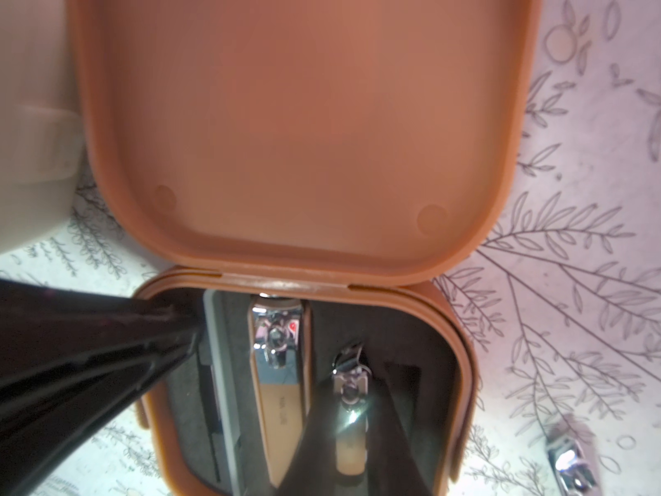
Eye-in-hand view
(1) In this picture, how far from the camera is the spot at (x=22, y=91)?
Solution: Approx. 7.0 centimetres
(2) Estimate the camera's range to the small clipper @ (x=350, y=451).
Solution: Approx. 9.7 centimetres
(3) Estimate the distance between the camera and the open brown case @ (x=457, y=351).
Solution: Approx. 7.5 centimetres
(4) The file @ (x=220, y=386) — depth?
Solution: Approx. 10.1 centimetres
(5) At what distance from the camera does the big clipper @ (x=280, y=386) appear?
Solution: Approx. 9.1 centimetres
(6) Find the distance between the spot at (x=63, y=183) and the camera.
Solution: Approx. 9.3 centimetres
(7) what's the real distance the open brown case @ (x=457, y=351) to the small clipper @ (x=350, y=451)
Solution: Approx. 5.2 centimetres
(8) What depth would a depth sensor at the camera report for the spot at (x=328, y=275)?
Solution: Approx. 7.7 centimetres
